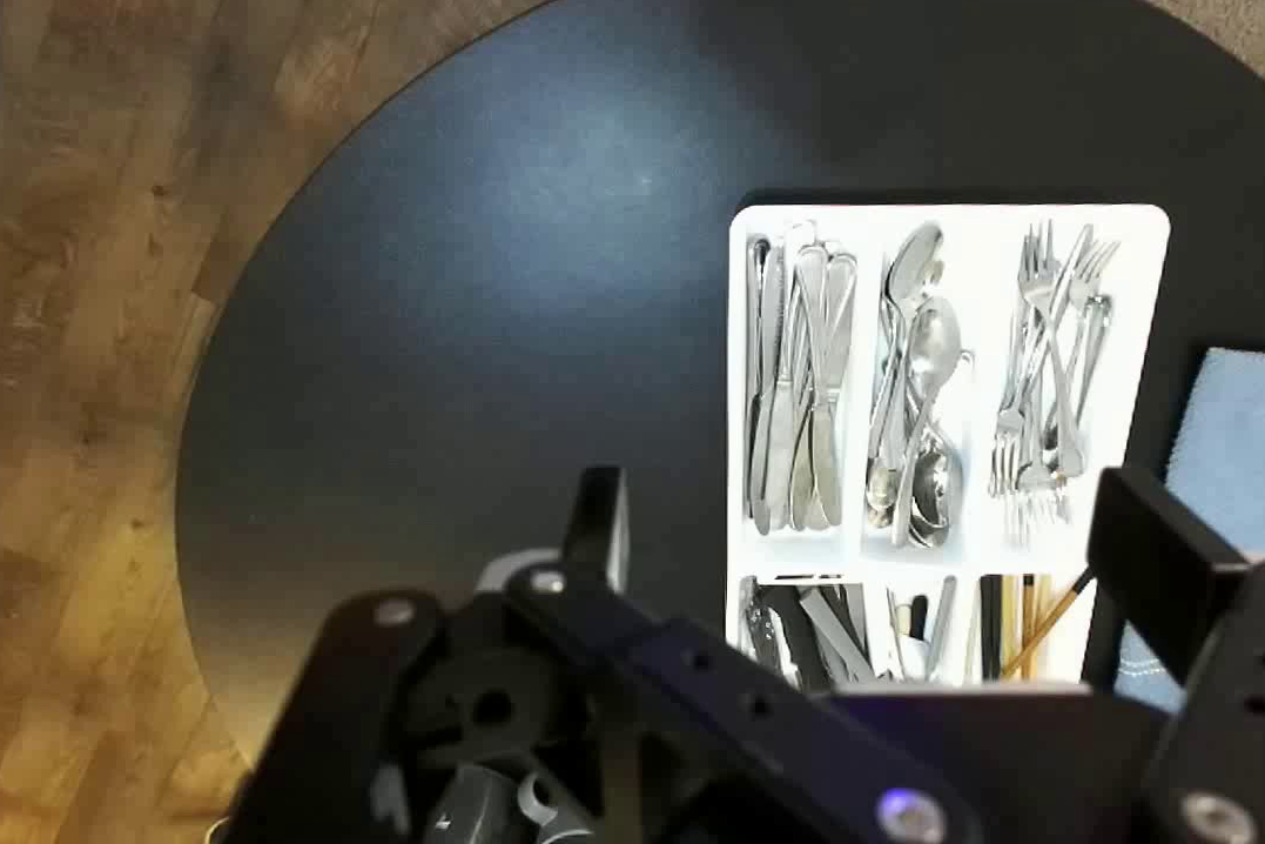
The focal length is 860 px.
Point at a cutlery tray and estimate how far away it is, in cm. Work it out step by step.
Location: (982, 275)
Edges: (727, 442), (1124, 445)
Span in pixels = sqrt((1124 - 727)^2 + (445 - 442)^2) = 397 px
Real span: about 29.2 cm
Distance = focal length * real span / span in pixels = 860 * 29.2 / 397 = 63.3 cm
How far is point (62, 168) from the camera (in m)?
1.310
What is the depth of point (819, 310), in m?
0.614
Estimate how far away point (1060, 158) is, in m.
0.592
